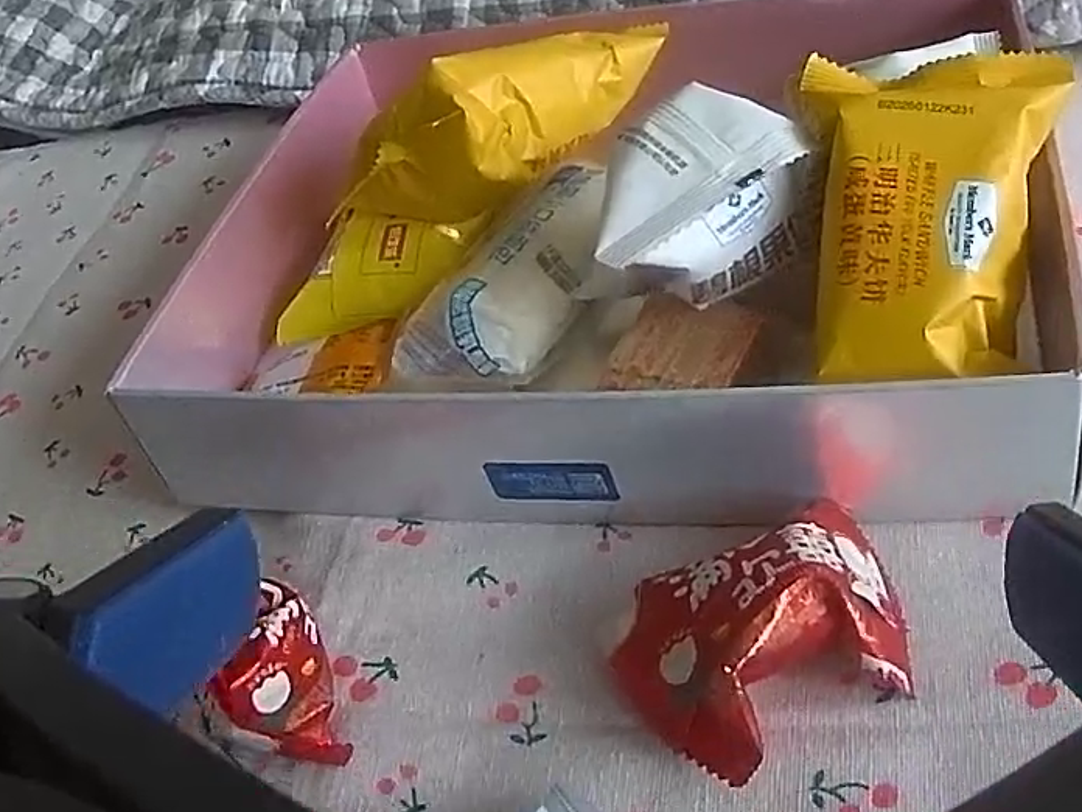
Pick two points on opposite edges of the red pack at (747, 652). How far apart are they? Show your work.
Physical size ≈ 5.8 cm
Endpoints: (637, 712), (885, 578)
Size in pixels = √((885 − 637)² + (712 − 578)²) = 282 px
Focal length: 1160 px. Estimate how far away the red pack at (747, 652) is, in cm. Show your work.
Distance from the camera = focal length × physical size ÷ size in pixels = 1160 × 5.8 ÷ 282 = 23.9 cm
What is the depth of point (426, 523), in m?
0.295
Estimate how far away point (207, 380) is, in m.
0.333
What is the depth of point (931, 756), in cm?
21.3
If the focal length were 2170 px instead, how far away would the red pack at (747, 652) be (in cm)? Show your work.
Distance from the camera = focal length × physical size ÷ size in pixels = 2170 × 5.8 ÷ 282 = 44.6 cm
